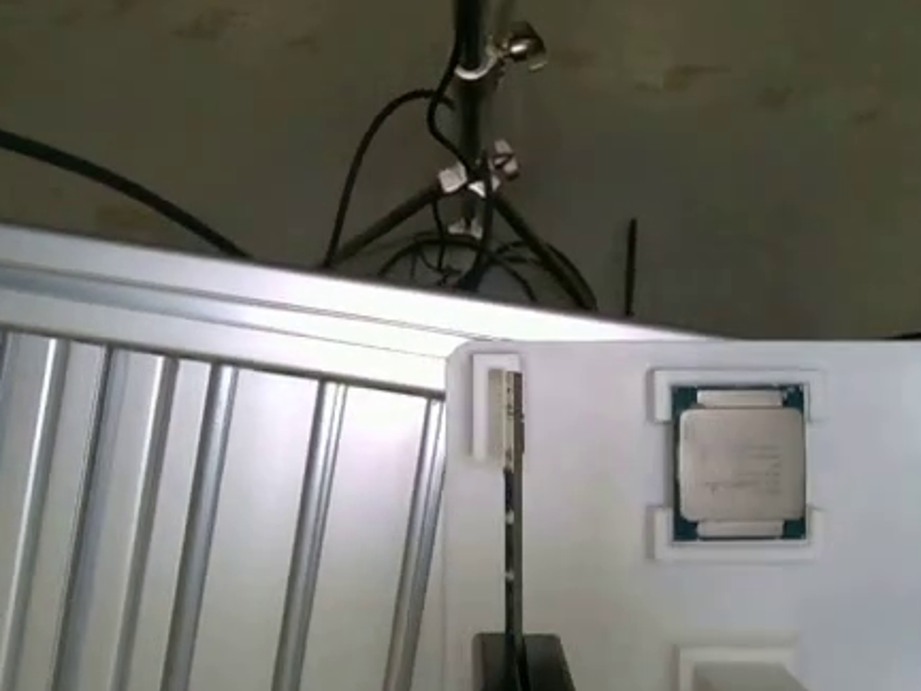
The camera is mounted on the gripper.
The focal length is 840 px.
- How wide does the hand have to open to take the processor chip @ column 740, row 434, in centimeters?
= 4.3
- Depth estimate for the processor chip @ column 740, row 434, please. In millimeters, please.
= 280
